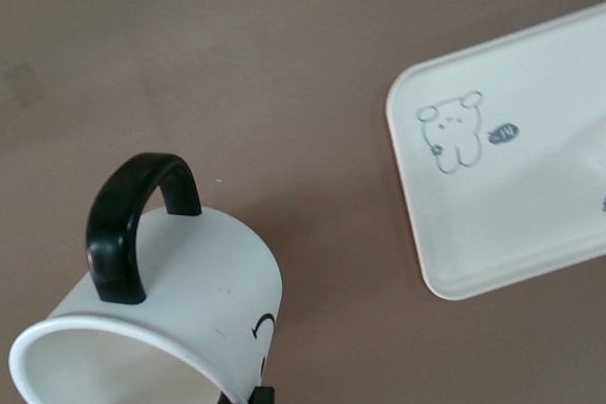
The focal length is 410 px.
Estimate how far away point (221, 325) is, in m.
0.140
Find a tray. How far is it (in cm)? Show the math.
Position in the image: (497, 121)
Edges: (491, 41), (544, 272)
Span in pixels = sqrt((544 - 491)^2 + (272 - 41)^2) = 237 px
True span ≈ 22.1 cm
Depth = focal length * true span / span in pixels = 410 * 22.1 / 237 = 38.2 cm
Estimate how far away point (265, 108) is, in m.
0.348
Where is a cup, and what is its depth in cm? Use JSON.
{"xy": [167, 324], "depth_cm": 12.5}
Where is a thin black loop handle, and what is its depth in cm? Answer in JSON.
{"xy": [122, 198], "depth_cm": 11.9}
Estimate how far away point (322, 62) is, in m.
0.341
